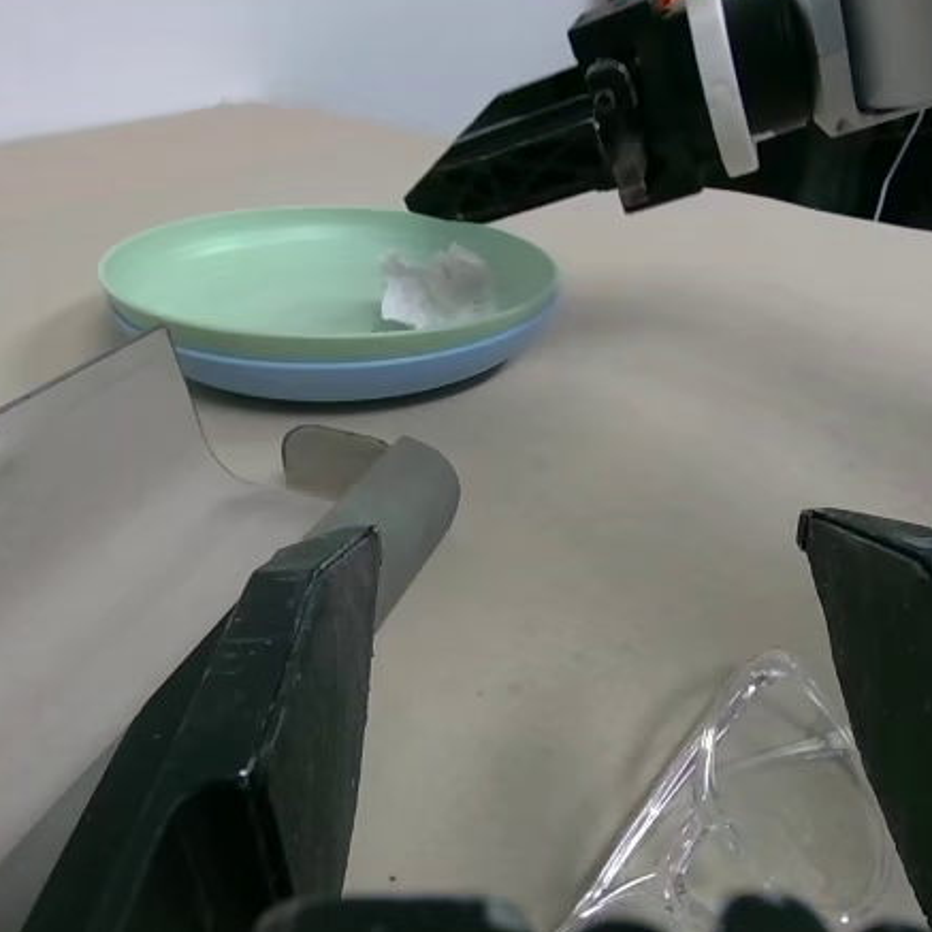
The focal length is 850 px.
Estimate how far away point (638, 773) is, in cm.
17.9
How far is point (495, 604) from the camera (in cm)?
21.9
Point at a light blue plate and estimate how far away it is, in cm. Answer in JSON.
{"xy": [254, 376], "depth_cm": 29.0}
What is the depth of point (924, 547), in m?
0.08
